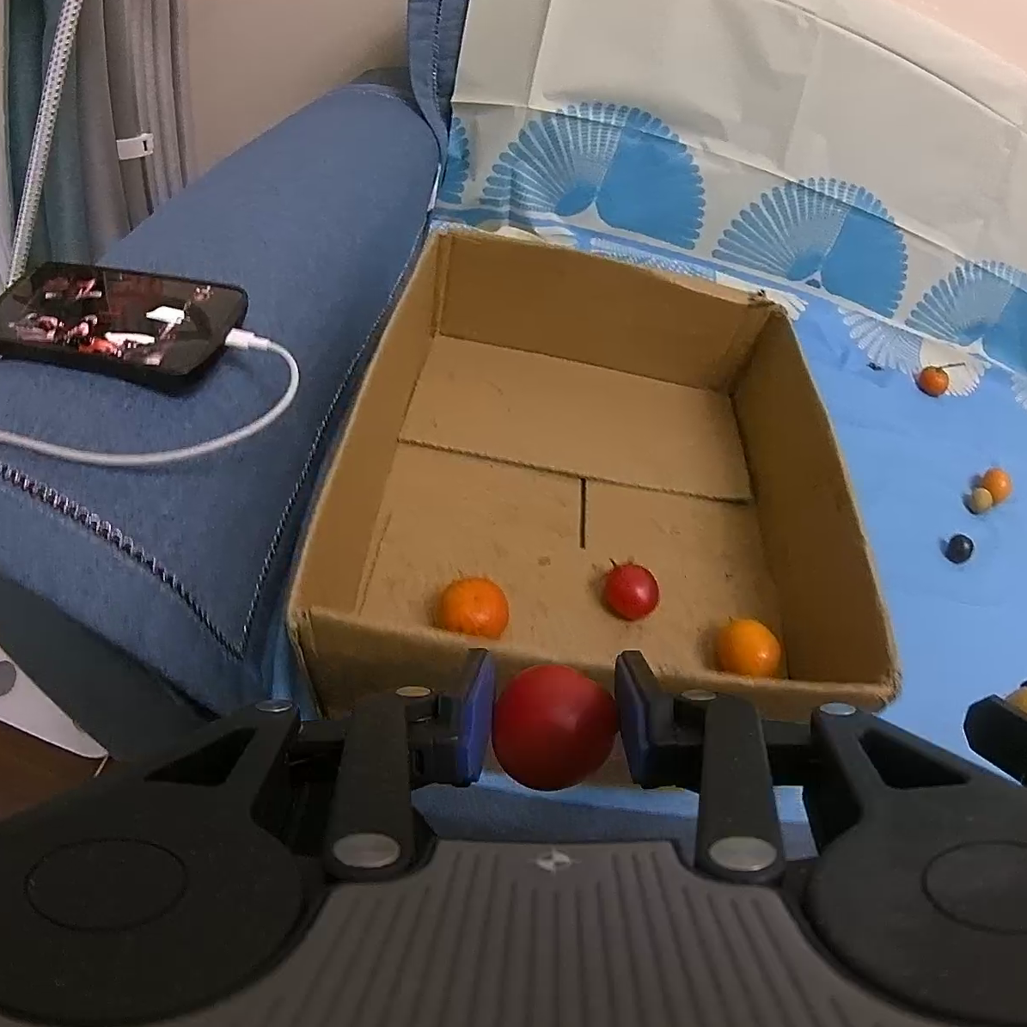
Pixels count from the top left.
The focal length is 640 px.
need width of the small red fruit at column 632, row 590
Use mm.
About 35 mm.
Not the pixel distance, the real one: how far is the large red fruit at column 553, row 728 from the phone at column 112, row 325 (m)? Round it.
The distance is about 0.29 m.
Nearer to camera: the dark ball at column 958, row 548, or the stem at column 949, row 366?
The dark ball is the nearer one.
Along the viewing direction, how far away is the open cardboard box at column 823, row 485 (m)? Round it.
It's about 0.38 m away.
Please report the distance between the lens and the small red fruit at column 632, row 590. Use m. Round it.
Maybe 0.37 m.
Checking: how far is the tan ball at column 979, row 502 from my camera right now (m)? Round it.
The camera is 0.56 m from the tan ball at column 979, row 502.
